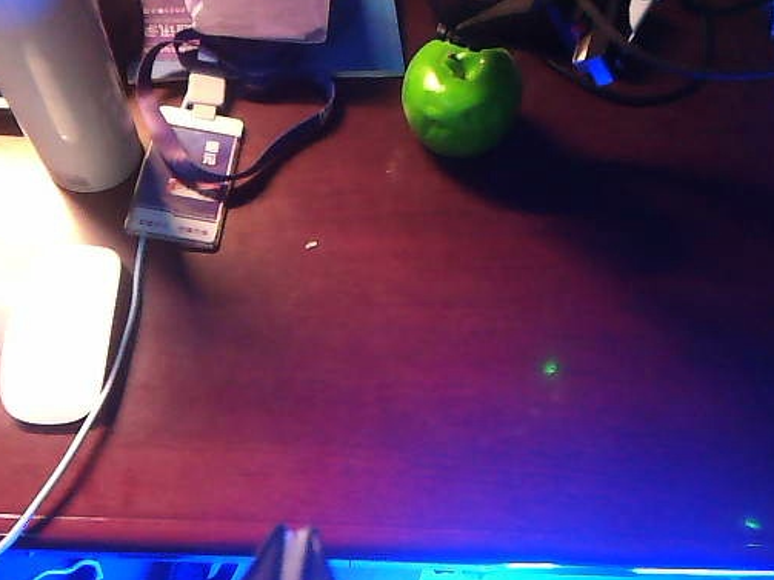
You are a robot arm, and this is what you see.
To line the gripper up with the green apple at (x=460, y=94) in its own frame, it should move 6.9cm right and 4.7cm down.
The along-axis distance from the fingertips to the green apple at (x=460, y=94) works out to 38.5cm.
